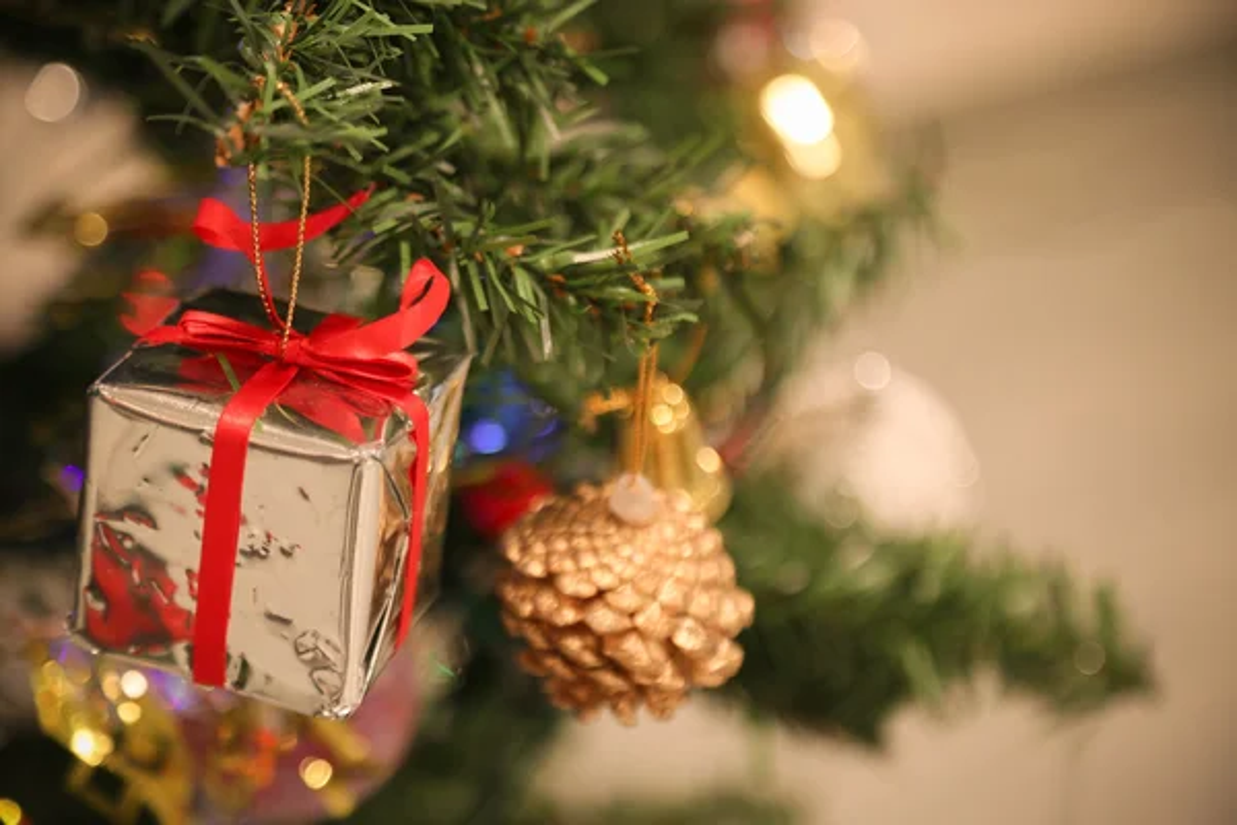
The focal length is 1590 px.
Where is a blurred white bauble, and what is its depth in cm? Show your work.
Pixel: (873, 448)
Edge pixels: (780, 403), (978, 500)
Size in the image = √((978 - 780)² + (500 - 403)²) = 220 px
Actual size ≈ 4.9 cm
Depth = focal length × actual size / size in the image = 1590 × 4.9 / 220 = 35.4 cm
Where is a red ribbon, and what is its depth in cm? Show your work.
Pixel: (320, 357)
Edge pixels: (221, 683), (353, 196)
Size in the image = √((353 - 221)² + (683 - 196)²) = 505 px
Actual size ≈ 7.4 cm
Depth = focal length × actual size / size in the image = 1590 × 7.4 / 505 = 23.3 cm
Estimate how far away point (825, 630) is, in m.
0.299
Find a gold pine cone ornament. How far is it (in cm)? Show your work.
Pixel: (623, 599)
Edge pixels: (512, 529), (737, 671)
Size in the image = √((737 - 512)² + (671 - 529)²) = 266 px
Actual size ≈ 4.2 cm
Depth = focal length × actual size / size in the image = 1590 × 4.2 / 266 = 25.1 cm
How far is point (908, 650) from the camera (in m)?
0.295
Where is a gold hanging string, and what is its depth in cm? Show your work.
Pixel: (299, 229)
Edge pixels: (281, 353), (285, 83)
Size in the image = √((285 - 281)² + (353 - 83)²) = 270 px
Actual size ≈ 4.0 cm
Depth = focal length × actual size / size in the image = 1590 × 4.0 / 270 = 23.6 cm
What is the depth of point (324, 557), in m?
0.230
